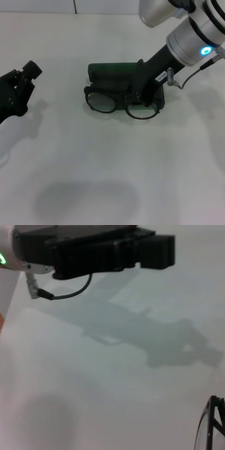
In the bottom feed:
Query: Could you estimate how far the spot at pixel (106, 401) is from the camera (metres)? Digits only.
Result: 0.32
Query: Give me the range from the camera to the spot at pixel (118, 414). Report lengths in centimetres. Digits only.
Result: 31
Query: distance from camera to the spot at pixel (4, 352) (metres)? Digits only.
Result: 0.40
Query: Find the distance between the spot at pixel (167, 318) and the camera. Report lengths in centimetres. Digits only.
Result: 38
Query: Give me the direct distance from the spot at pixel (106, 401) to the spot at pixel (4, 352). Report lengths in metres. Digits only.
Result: 0.17
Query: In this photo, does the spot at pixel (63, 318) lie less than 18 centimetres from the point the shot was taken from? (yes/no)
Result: no
